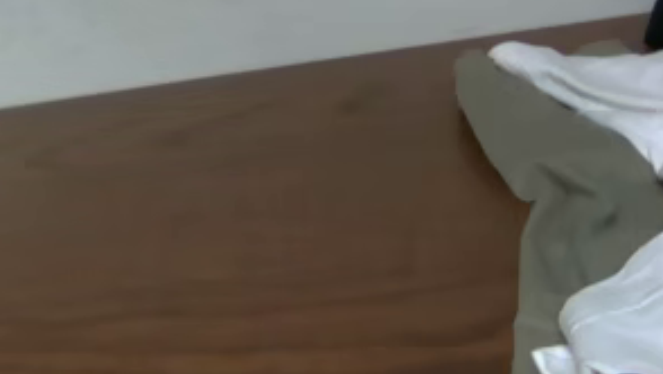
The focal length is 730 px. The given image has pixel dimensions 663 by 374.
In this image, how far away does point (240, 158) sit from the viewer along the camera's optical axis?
492mm

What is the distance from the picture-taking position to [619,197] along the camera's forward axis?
0.384 meters

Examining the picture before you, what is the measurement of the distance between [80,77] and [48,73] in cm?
2.8

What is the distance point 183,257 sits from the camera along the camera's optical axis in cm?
40.7

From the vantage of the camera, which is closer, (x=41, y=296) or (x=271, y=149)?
(x=41, y=296)

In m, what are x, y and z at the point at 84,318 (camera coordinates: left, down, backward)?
(0.130, 0.070, -0.373)

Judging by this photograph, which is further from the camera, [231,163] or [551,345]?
[231,163]

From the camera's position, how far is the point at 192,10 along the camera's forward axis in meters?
0.576

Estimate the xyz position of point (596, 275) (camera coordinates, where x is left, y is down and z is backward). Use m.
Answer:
(-0.114, 0.039, -0.339)

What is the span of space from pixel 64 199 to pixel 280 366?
22.3cm

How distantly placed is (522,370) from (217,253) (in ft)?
0.575

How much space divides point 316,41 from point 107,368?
0.341 m

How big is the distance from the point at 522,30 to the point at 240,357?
0.384 metres

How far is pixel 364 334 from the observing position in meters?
0.345

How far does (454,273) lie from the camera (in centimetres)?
37.3

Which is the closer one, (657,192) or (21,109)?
(657,192)

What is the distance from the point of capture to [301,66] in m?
0.605

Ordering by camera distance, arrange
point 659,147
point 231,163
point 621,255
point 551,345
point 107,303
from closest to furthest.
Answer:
1. point 551,345
2. point 621,255
3. point 107,303
4. point 659,147
5. point 231,163

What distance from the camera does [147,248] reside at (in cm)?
41.7

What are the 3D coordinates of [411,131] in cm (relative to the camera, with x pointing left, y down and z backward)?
(-5.1, -3.7, -49.3)

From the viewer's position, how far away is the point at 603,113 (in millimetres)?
445

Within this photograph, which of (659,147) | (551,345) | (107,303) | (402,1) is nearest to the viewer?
(551,345)

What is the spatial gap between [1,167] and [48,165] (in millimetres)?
41
